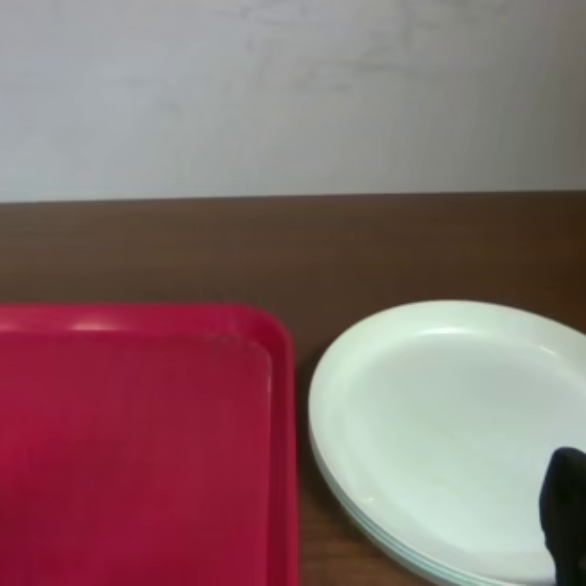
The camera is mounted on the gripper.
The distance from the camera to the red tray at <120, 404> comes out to 35.1 centimeters.
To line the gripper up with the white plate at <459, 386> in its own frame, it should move 11.8 centimeters right and 14.2 centimeters down.
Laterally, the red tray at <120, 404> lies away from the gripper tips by 8.7 centimeters left.
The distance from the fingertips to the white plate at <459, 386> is 28.4 centimeters.
